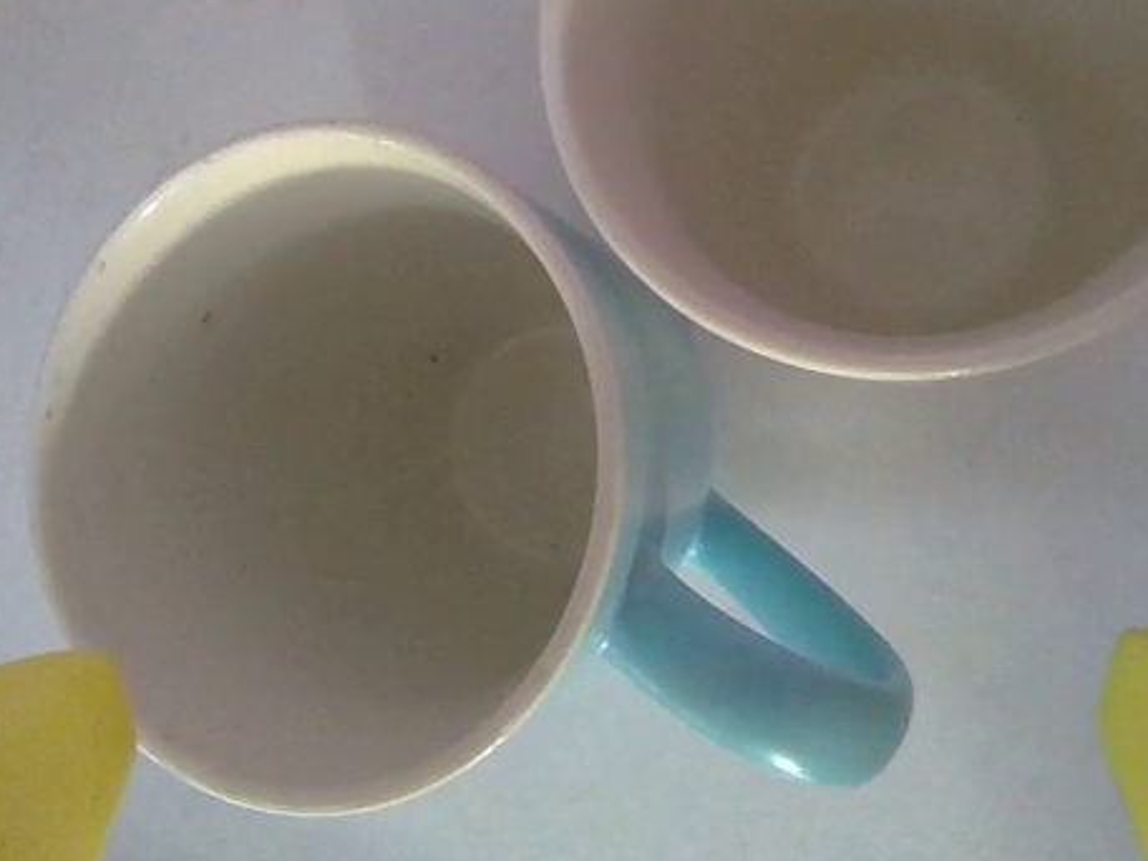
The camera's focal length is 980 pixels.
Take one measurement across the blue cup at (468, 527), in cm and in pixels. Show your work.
Physical size ~ 6.7 cm
Edge pixels: (446, 157), (482, 755)
Apparent size = sqrt((482 - 446)**2 + (755 - 157)**2) = 599 px
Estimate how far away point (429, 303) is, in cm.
18.2
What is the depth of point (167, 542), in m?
0.142
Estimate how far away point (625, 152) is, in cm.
11.9
